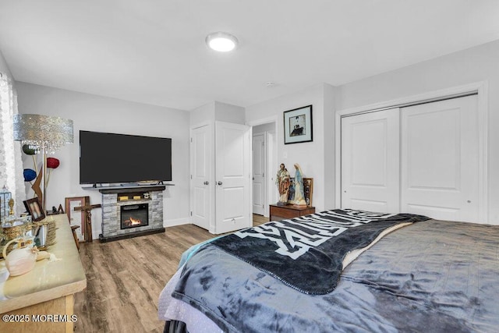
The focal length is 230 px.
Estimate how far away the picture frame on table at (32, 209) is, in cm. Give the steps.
Edge pixels: (31, 198), (39, 221)
Physical size ≈ 22.3 cm
Apparent size = √((39 - 31)² + (221 - 198)²) = 24 px
Distance = focal length × physical size / apparent size = 230 × 22.3 / 24 = 213.7 cm
